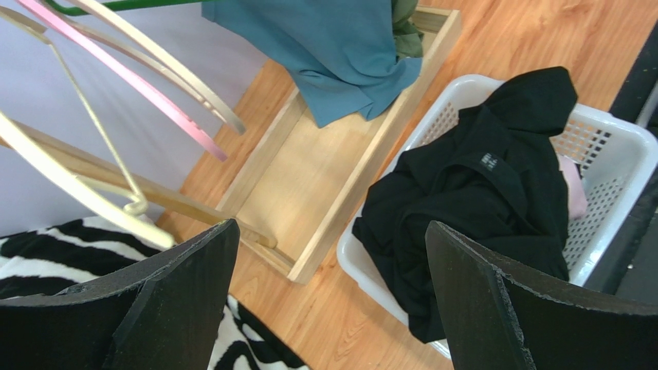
[request] Which is at a greater distance from the camera, pixel (519,258) or pixel (102,142)? Answer in a sentence.
[reply] Pixel (102,142) is the farther one.
[request] Please determine whether pixel (428,82) is closer to the camera than pixel (517,169).
[reply] No.
[request] What's the depth of pixel (108,336) in this frame? [inches] Answer in a sentence.
[reply] The depth is 2.5 inches.
